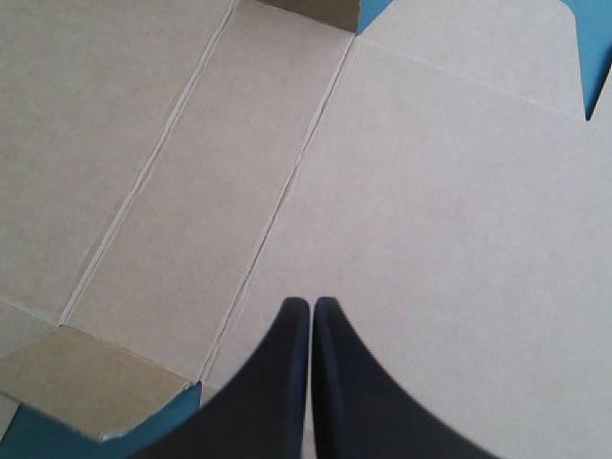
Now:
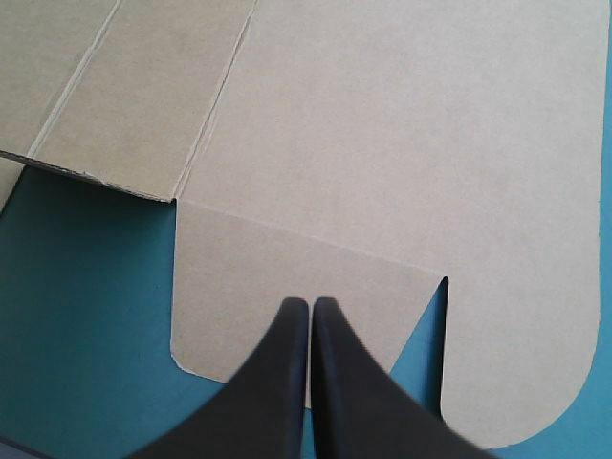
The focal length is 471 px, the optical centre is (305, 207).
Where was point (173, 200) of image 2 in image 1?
[198, 383]
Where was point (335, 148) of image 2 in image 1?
[370, 332]
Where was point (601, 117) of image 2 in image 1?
out of view
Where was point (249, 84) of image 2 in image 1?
[288, 247]
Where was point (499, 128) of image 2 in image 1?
[555, 324]
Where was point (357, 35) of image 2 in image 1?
[410, 194]
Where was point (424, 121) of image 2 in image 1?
[471, 308]
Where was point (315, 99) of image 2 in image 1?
[355, 271]
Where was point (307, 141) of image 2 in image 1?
hidden
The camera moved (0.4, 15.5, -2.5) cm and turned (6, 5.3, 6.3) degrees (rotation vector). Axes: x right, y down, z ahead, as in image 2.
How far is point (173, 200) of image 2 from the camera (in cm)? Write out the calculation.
Same point in image 1: (198, 383)
Lens distortion: small
Corrected for the turn = (198, 383) rotated by (-6, -5.3, -6.3) degrees = (169, 461)
Disparity in y = 461 − 200 = 261 px
Pixels from centre = 461 − 207 = 254 px
Depth = (focal length × move down − pixels from centre × move ahead) ÷ disparity = (471 × 15.5 − 254 × (-2.5)) ÷ 261 = (7300.5 − (-635)) ÷ 261 = 7935.5 ÷ 261 = 30.4 cm
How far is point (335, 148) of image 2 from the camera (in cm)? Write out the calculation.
Same point in image 1: (370, 332)
Lens distortion: small
Corrected for the turn = (370, 332) rotated by (-6, -5.3, -6.3) degrees = (344, 379)
Disparity in y = 379 − 148 = 231 px
Pixels from centre = 379 − 207 = 172 px
Depth = (focal length × move down − pixels from centre × move ahead) ÷ disparity = (471 × 15.5 − 172 × (-2.5)) ÷ 231 = (7300.5 − (-430)) ÷ 231 = 7730.5 ÷ 231 = 33.5 cm
